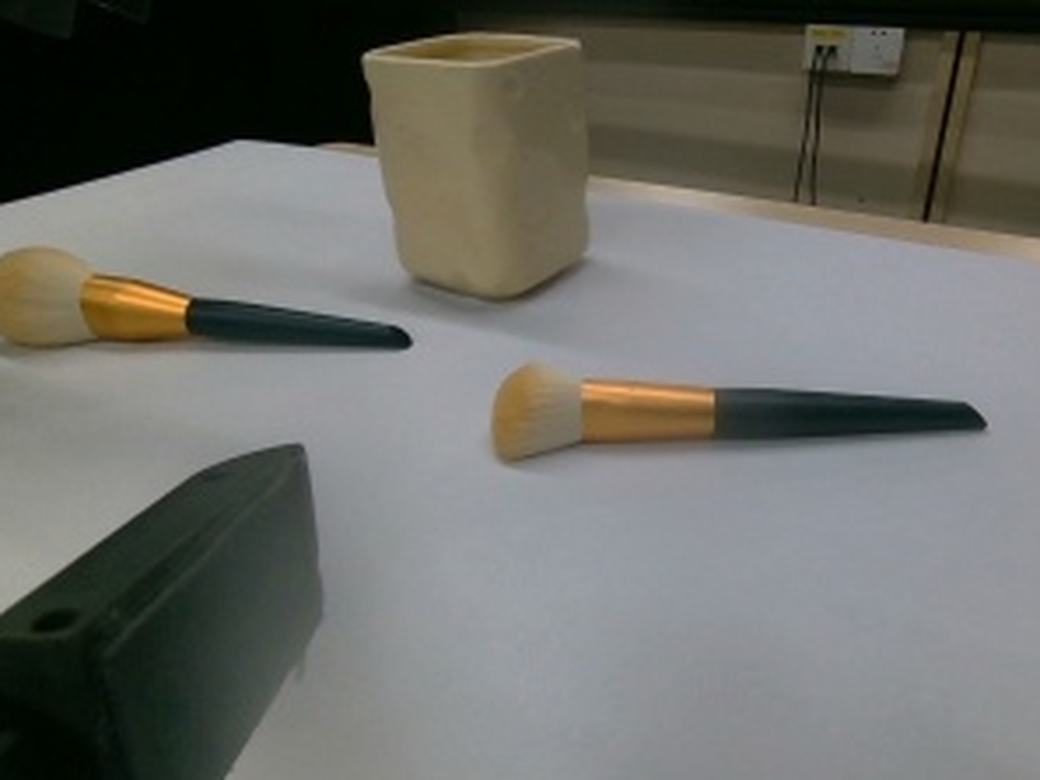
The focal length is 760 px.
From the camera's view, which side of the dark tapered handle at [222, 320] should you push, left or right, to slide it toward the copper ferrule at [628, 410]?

left

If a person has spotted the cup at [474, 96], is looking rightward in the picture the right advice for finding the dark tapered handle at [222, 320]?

no

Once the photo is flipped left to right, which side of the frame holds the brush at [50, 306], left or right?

right

